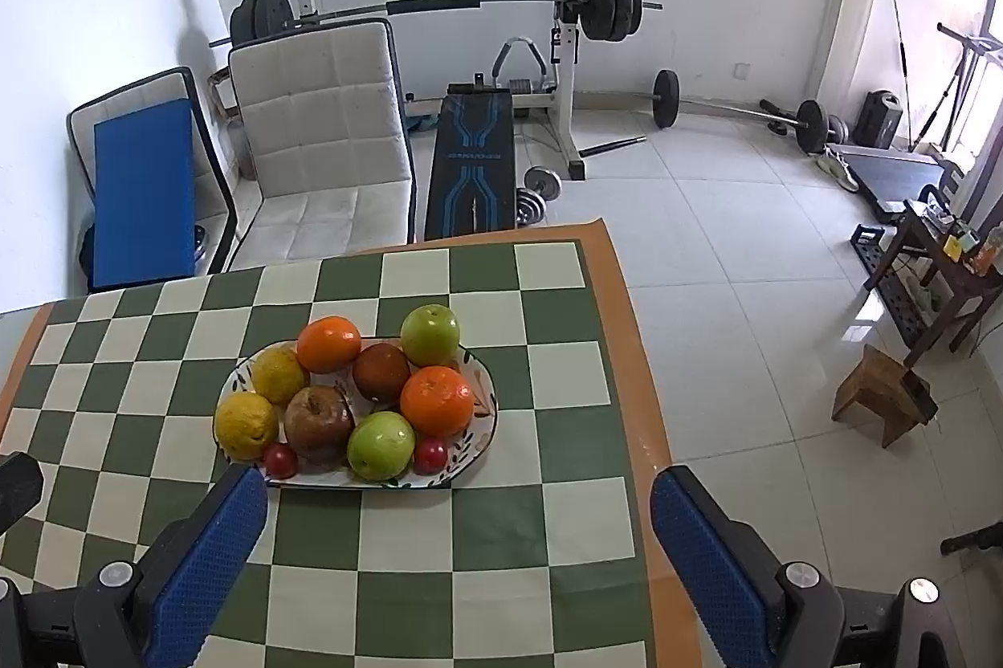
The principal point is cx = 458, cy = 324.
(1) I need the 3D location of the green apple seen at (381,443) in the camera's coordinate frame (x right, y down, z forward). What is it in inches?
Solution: [-2.3, 3.5, 15.0]
